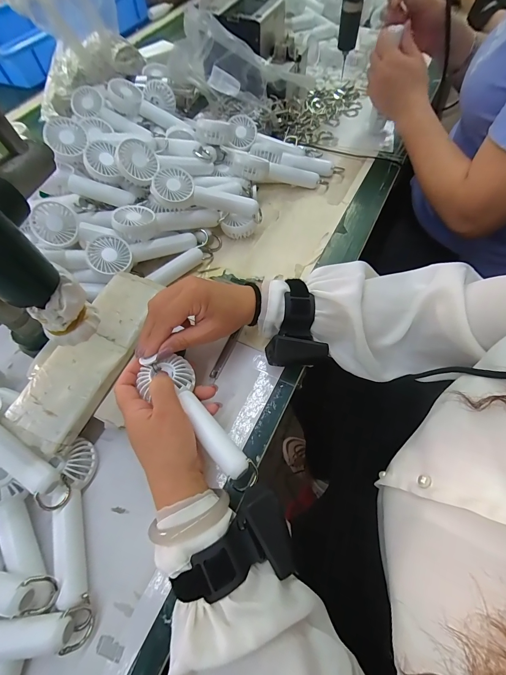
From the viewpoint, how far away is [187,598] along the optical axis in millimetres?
228

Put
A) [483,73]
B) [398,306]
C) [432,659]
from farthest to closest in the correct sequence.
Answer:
[483,73]
[398,306]
[432,659]

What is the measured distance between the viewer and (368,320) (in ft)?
1.159

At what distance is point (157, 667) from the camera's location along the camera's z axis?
0.256 meters

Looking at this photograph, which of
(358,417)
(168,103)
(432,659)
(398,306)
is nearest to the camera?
(432,659)

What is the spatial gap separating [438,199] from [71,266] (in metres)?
0.551

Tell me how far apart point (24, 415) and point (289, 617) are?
11.89 inches

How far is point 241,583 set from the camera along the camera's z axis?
23.1 cm

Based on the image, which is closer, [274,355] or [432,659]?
[432,659]

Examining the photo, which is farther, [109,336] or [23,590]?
[109,336]

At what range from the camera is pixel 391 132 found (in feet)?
1.927

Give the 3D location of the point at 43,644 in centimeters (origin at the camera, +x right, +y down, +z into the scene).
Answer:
(-16.3, 23.8, 23.3)

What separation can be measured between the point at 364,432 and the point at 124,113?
79.8 cm

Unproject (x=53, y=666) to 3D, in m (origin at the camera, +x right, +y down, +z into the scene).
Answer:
(-0.167, 0.275, 0.251)

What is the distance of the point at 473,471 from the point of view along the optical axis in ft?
0.693

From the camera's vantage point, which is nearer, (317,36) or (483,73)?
(483,73)

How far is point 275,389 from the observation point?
36.1cm

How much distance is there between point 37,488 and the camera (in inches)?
10.68

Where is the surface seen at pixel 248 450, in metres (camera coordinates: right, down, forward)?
(-0.005, 0.123, 0.329)

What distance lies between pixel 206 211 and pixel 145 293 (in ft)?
0.532

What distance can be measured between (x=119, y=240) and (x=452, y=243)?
21.86 inches

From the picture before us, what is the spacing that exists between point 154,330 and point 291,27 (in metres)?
0.882

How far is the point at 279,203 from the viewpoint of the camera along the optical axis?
51.5cm
